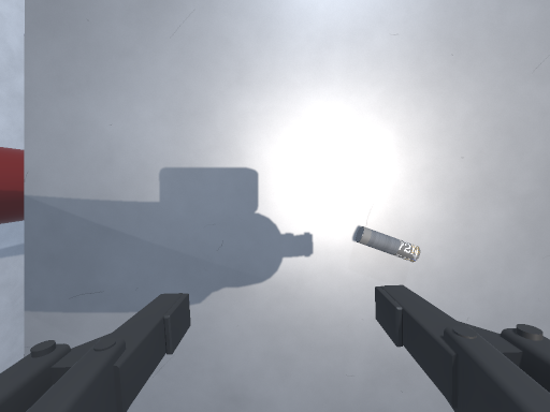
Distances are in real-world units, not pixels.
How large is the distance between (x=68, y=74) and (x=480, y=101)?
0.339 meters

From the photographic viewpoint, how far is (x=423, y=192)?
0.215 m

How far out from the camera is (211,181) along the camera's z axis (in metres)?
0.214

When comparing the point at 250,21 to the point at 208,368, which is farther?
the point at 208,368

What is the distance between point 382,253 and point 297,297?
0.084m

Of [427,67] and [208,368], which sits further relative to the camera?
[208,368]

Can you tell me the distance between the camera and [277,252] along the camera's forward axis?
0.220 m

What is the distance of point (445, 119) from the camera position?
8.23 inches

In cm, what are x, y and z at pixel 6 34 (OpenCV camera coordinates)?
(-39.2, -25.1, 36.9)

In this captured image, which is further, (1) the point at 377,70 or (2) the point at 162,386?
(2) the point at 162,386

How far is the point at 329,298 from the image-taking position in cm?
22.3

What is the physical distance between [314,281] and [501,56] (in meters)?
0.240

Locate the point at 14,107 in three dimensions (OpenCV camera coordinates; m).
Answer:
(-0.401, -0.151, 0.389)

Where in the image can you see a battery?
(388, 244)

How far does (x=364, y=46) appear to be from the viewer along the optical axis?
8.03 inches

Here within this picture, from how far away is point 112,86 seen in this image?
0.208 m

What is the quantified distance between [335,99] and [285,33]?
0.217ft

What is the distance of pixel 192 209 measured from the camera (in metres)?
0.217
